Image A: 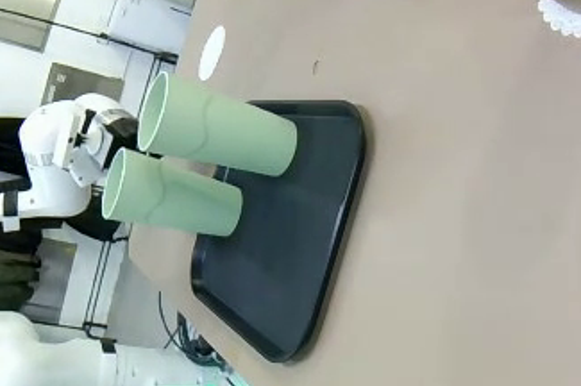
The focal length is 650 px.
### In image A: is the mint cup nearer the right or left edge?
left

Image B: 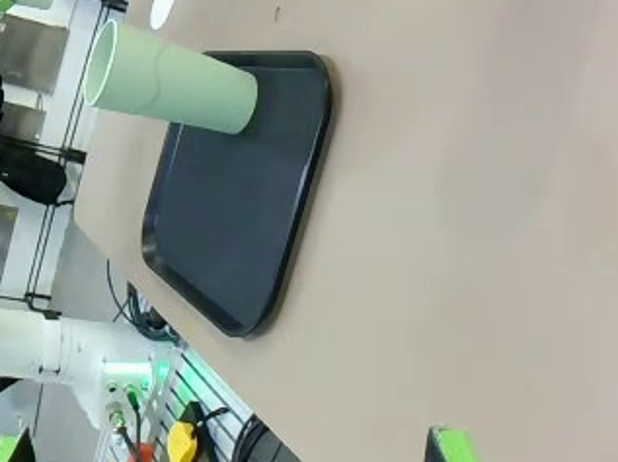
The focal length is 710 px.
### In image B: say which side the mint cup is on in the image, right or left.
left

